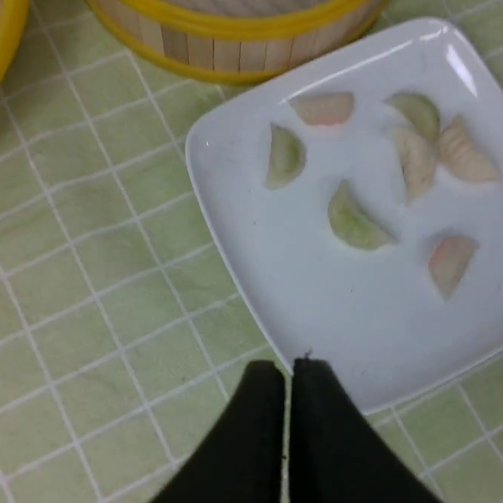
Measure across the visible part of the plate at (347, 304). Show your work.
True size ≈ 24.1 cm
Edge pixels: (304, 66), (474, 364)
Size in the image = sqrt((474 - 304)^2 + (364 - 66)^2) = 343 px
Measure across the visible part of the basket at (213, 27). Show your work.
True size ≈ 19.7 cm
Edge pixels: (102, 22), (372, 22)
Size in the image = 372 - 102 = 270 px
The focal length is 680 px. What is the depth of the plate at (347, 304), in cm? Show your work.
Depth = focal length * true size / size in the image = 680 * 24.1 / 343 = 47.8 cm
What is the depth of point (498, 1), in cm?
54.4
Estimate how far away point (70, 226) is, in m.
0.462
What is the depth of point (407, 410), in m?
0.452
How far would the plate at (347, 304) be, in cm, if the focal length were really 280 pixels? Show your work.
Depth = focal length * true size / size in the image = 280 * 24.1 / 343 = 19.7 cm
